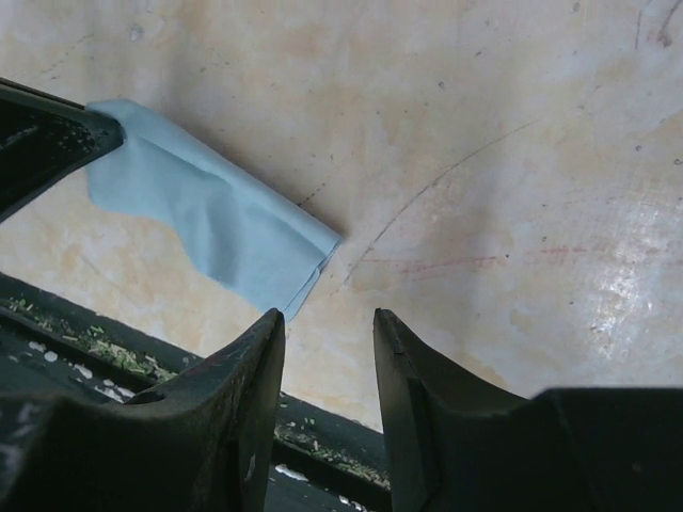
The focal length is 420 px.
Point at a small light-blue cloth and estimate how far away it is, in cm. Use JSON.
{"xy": [250, 239], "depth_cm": 19.9}
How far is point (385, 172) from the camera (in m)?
0.178
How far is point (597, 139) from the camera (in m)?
0.147
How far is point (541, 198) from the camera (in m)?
0.156
